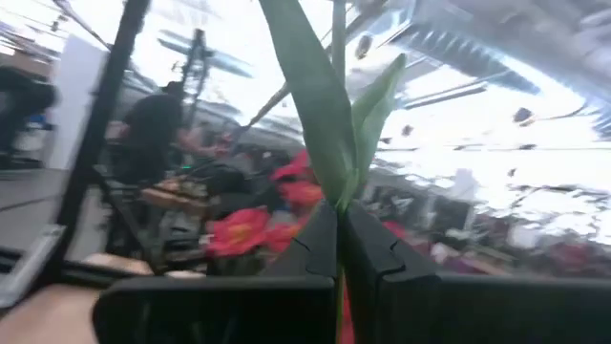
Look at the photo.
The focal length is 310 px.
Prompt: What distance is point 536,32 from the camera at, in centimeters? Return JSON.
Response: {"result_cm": 271.6}

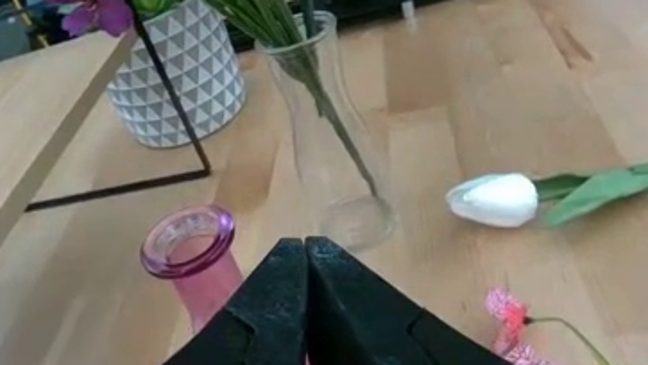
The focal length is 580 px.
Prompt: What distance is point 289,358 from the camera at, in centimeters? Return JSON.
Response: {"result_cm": 6.4}

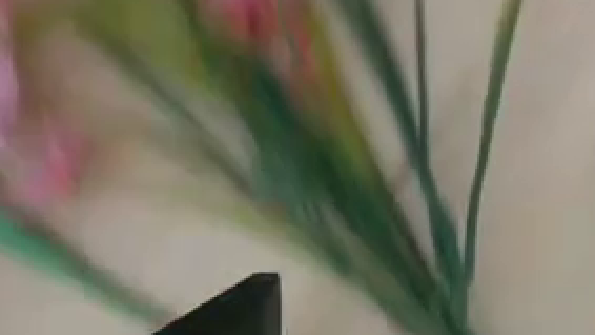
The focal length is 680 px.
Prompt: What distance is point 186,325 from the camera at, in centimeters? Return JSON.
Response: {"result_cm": 8.4}

